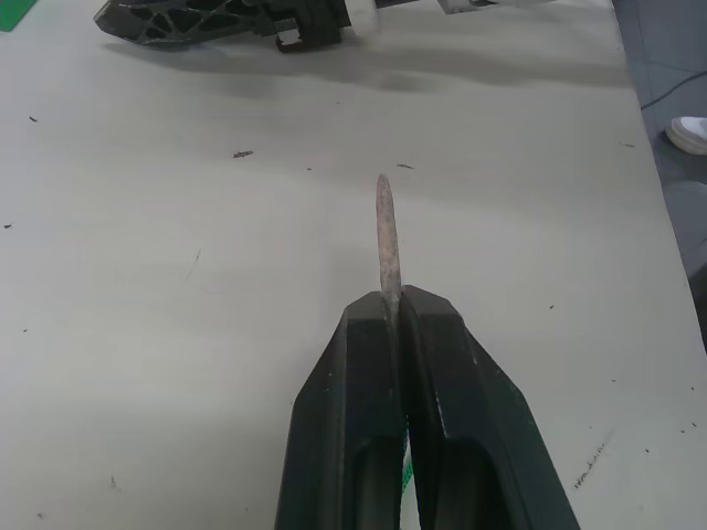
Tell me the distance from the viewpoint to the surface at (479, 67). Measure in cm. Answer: Close to 18.4 cm.
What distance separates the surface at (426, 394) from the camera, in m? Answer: It's roughly 0.065 m from the lens.
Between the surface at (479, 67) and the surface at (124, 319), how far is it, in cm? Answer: My estimate is 16.6 cm.
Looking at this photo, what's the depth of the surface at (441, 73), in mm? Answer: The depth is 181 mm.
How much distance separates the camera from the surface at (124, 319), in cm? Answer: Estimated at 11.9 cm.
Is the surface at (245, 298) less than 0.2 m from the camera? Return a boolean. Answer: true
